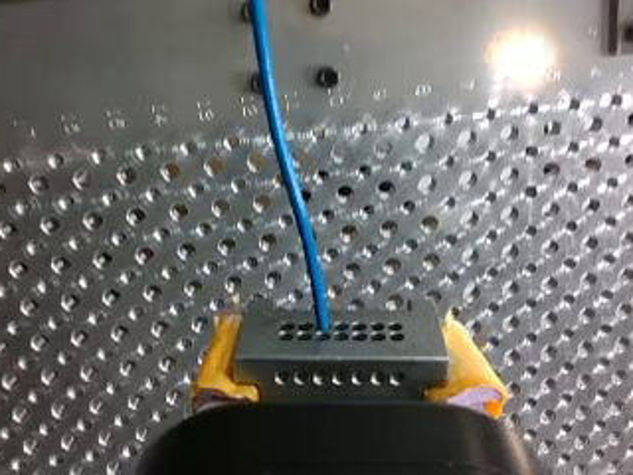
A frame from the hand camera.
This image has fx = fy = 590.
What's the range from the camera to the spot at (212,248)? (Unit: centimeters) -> Around 29.2 cm.
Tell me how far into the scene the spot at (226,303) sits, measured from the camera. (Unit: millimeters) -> Around 301 mm.
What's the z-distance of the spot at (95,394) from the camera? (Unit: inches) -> Around 12.3 in.
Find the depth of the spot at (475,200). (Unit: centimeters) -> Around 29.0 cm.
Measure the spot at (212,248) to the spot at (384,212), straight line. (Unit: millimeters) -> Around 86 mm.
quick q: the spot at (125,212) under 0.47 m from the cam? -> Yes.
